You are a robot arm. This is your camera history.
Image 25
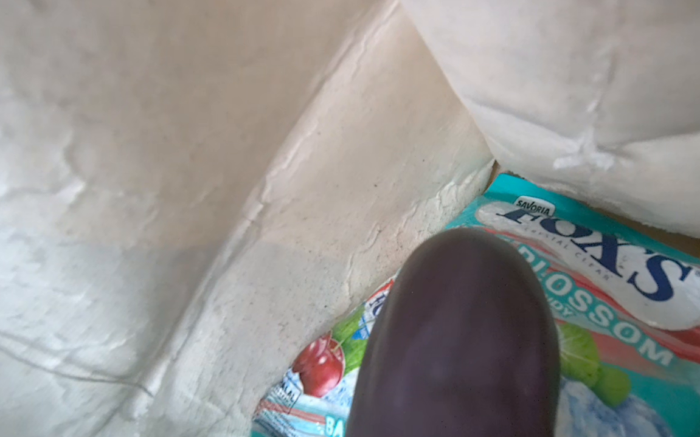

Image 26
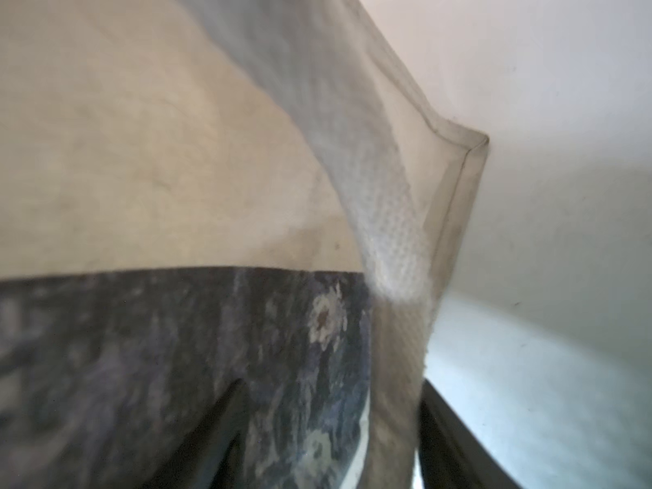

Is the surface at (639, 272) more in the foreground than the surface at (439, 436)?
no
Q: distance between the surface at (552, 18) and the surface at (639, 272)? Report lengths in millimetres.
168
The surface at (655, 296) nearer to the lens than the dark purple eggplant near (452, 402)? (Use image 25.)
no
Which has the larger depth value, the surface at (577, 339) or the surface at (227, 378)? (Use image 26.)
surface at (577, 339)
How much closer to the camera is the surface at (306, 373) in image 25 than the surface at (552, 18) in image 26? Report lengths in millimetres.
41
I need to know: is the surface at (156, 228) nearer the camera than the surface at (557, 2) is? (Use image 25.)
no
